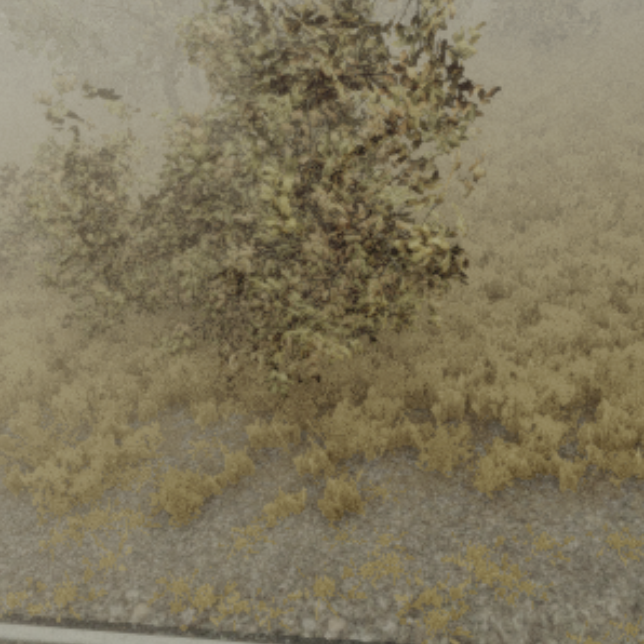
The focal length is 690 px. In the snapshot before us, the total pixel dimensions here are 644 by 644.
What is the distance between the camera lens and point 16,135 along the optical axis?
22.5 meters

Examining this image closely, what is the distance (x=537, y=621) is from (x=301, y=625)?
2.17 meters

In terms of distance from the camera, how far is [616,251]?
37.3 ft

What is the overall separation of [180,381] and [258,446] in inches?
70.9

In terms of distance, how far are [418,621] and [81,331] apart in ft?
23.9

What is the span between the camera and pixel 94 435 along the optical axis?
9.07m

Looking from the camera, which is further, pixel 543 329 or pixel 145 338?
pixel 145 338

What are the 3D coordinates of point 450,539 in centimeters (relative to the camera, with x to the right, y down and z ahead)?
(134, 229, 716)

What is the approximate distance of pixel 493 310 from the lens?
1058cm

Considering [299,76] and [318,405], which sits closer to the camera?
[299,76]

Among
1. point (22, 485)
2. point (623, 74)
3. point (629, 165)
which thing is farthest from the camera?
point (623, 74)

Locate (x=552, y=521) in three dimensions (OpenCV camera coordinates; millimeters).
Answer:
(2404, 2112, 7200)

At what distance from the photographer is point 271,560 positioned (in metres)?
7.19

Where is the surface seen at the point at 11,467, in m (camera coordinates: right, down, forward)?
(-3.85, 1.83, 8.43)

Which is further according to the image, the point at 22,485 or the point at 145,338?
the point at 145,338

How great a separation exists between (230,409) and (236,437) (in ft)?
1.91

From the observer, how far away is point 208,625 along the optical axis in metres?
6.57

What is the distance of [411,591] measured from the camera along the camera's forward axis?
668cm

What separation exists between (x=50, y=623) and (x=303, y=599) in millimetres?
2523

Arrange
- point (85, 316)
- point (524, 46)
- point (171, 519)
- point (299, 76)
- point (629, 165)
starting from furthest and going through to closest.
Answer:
point (524, 46) → point (629, 165) → point (85, 316) → point (171, 519) → point (299, 76)

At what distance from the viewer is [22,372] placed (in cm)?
1016

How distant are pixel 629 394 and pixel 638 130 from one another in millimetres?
9844

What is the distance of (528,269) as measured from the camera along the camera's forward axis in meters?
11.3
